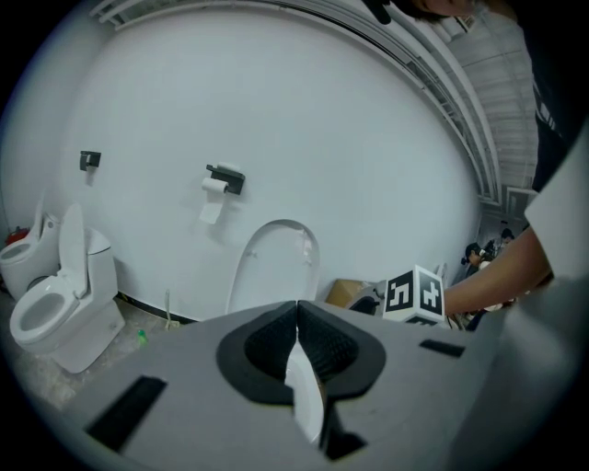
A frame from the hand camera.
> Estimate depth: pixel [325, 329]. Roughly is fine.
It's about 7cm away.
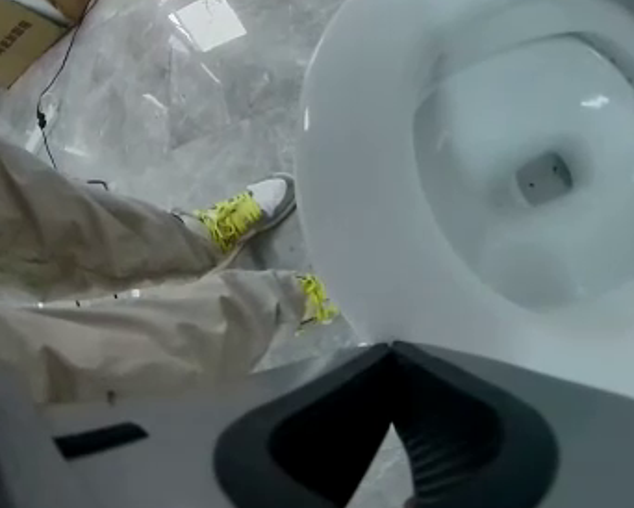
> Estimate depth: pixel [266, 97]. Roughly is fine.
It's about 64cm away.
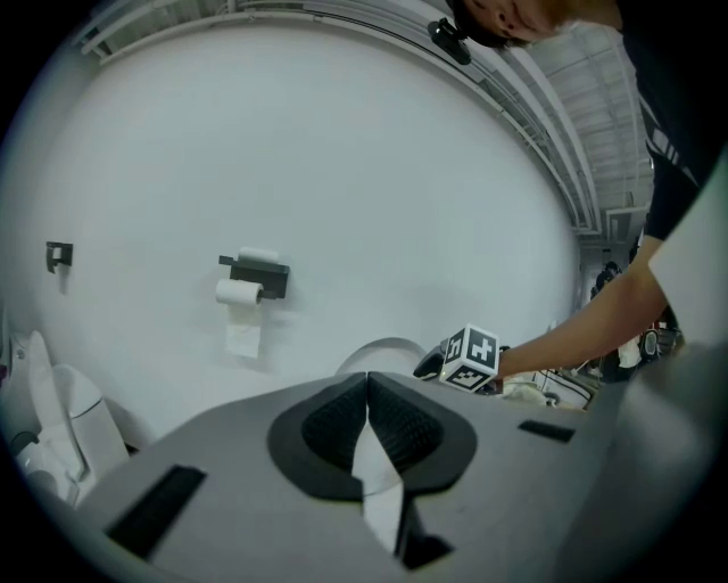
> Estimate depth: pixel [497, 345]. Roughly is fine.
It's about 22cm away.
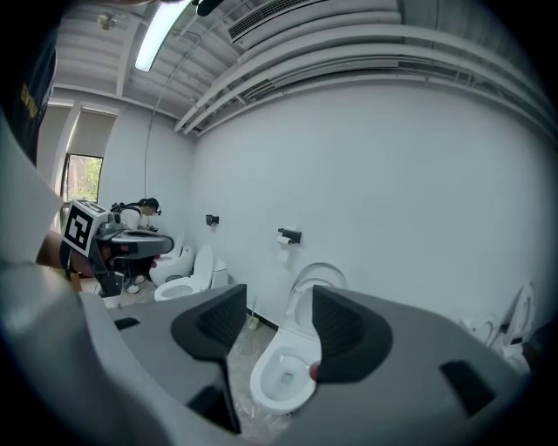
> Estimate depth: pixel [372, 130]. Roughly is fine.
It's about 73cm away.
